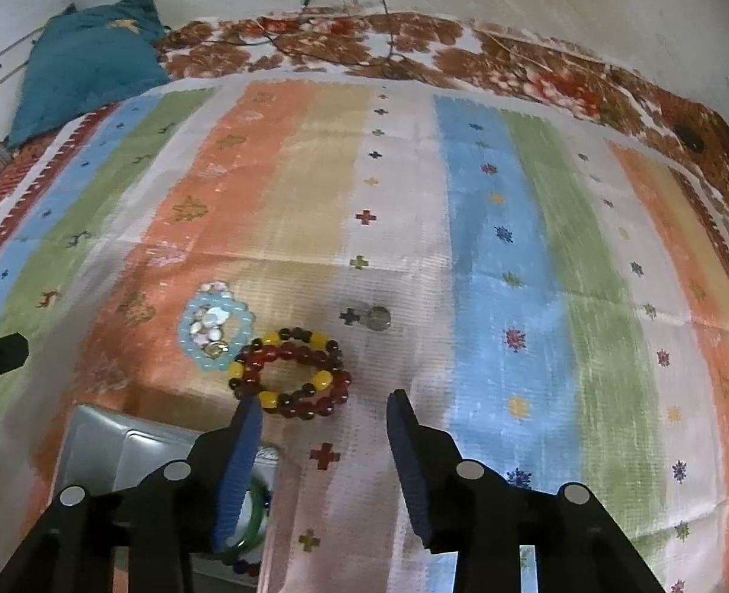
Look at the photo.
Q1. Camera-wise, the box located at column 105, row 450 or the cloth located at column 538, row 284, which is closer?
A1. box

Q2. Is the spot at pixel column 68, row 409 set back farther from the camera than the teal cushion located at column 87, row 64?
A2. no

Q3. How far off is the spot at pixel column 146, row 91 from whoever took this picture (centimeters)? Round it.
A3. 57

